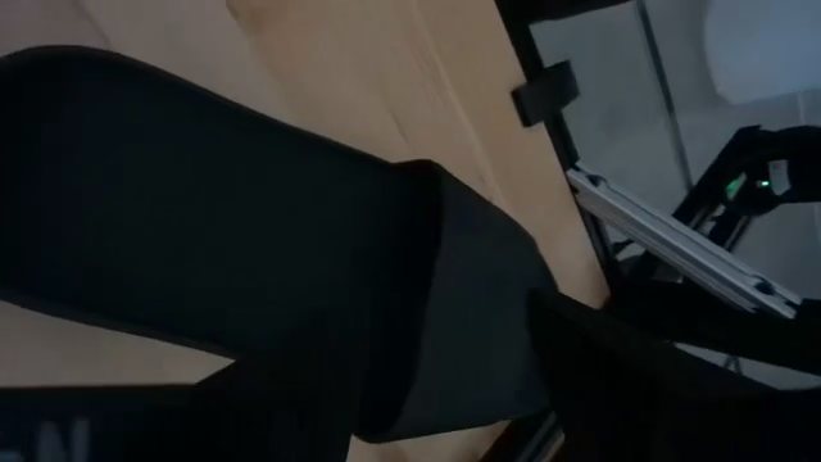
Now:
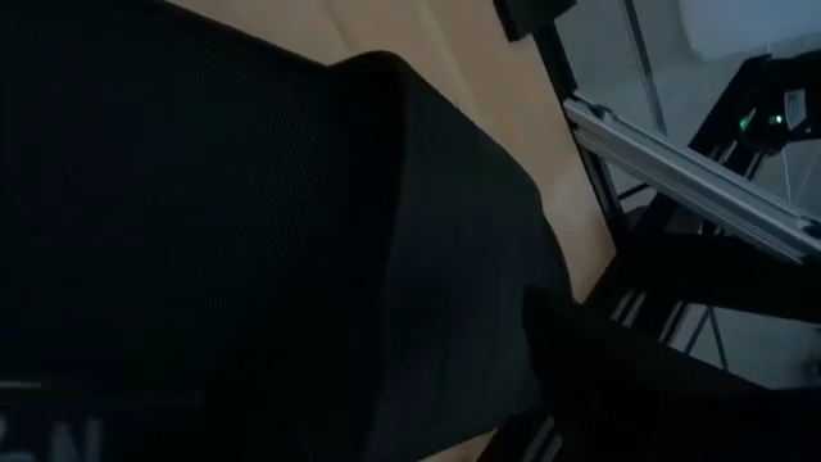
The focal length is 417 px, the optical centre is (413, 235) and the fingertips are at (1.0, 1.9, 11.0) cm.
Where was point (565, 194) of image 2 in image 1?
[566, 245]
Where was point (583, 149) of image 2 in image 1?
[583, 209]
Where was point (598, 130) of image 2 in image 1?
[594, 196]
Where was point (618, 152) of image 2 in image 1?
[611, 214]
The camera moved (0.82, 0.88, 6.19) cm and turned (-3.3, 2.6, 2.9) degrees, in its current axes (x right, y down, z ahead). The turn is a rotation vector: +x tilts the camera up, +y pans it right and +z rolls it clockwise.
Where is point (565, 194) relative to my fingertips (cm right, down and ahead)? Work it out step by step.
Same point in image 1: (566, 245)
Lens distortion: small
Without the rotation = (566, 245) rotated by (3.3, -2.6, -2.9) degrees = (545, 214)
Shift in x = 545 - 565 = -20 px
Pixels from centre = 545 - 413 = 132 px
Depth = (focal length · move right - pixels from centre · move ahead) / shift = (417 · 0.82 - 132 · 6.19) / (-20) = (341.94 - 817.08) / (-20) = -475.14 / (-20) = 23.8 cm
Right of the camera = (x - centre x) · depth / focal length = (565 - 413) · 23.8 / 417 = 8.7 cm
Down from the camera = (y - centre y) · depth / focal length = (194 - 235) · 23.8 / 417 = -2.3 cm
Offset = (right, down, depth) - fingertips = (8.7, -2.3, 23.8) - (1.0, 1.9, 11.0) = (7.7, -4.2, 12.8) cm
Between the fingers? no
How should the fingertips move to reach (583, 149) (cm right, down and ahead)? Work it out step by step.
Same point in image 1: (583, 209)
Lens distortion: small
Without the rotation = (583, 209) rotated by (3.3, -2.6, -2.9) degrees = (560, 177)
Shift in y = 177 - 149 = 28 px
Pixels from centre = 177 - 235 = -58 px
Depth = (focal length · move down - pixels from centre · move ahead) / shift = (417 · 0.88 - (-58) · 6.19) / 28 = (366.96 - (-359.02)) / 28 = 725.98 / 28 = 25.9 cm
Right of the camera = (x - centre x) · depth / focal length = (583 - 413) · 25.9 / 417 = 10.6 cm
Down from the camera = (y - centre y) · depth / focal length = (149 - 235) · 25.9 / 417 = -5.3 cm
Offset = (right, down, depth) - fingertips = (10.6, -5.3, 25.9) - (1.0, 1.9, 11.0) = (9.6, -7.2, 14.9) cm
Between the fingers? no
